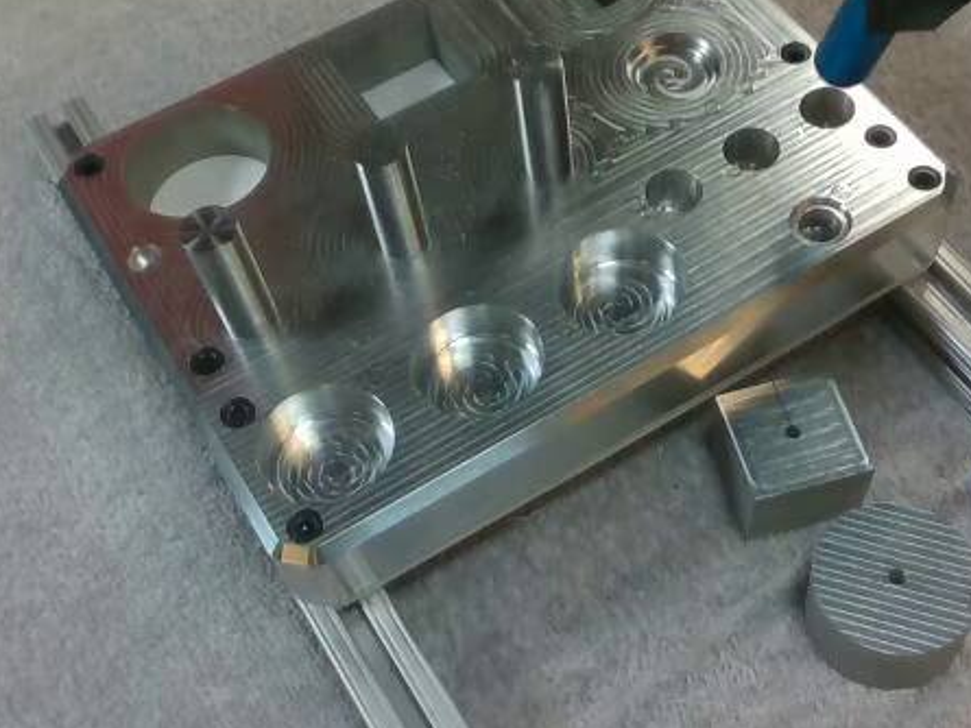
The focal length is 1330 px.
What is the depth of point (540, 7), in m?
0.473
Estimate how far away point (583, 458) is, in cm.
41.4
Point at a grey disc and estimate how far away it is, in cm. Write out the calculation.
Pixel: (897, 576)
Opposite edges: (871, 686), (911, 509)
Apparent size = √((911 − 871)² + (686 − 509)²) = 181 px
Actual size ≈ 5.4 cm
Distance from the camera = focal length × actual size / apparent size = 1330 × 5.4 / 181 = 39.7 cm
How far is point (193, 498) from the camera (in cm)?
44.9
